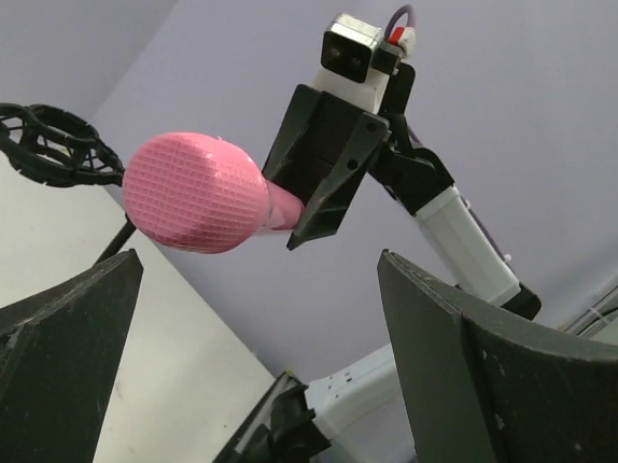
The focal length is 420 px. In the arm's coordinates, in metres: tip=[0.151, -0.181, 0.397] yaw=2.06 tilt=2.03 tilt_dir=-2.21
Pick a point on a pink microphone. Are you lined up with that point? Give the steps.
Pink microphone: at (198, 194)
Going straight down, the gripper lands: below the picture
Gap right in the picture ~ -0.032 m
Gap up in the picture ~ -0.013 m (measured in the arm's xy plane; from this camera angle, the point appears above the landing spot)
Picture right, in the arm's axes = (cos(yaw), sin(yaw)) = (cos(2.06), sin(2.06)) = (-0.470, 0.883)
Picture up, in the arm's axes = (-sin(yaw), cos(yaw)) = (-0.883, -0.470)
Move = gap right * picture right + gap up * picture up = -0.032 * (-0.470, 0.883) + (-0.013) * (-0.883, -0.470) = (0.027, -0.022) m
New position = tip + move = (0.151, -0.181) + (0.027, -0.022) = (0.178, -0.203) m
Distance to move = sqrt(0.027**2 + (-0.022)**2) = 0.035 m
Lined up (within 0.02 m)? 0.035 >= 0.02, so no
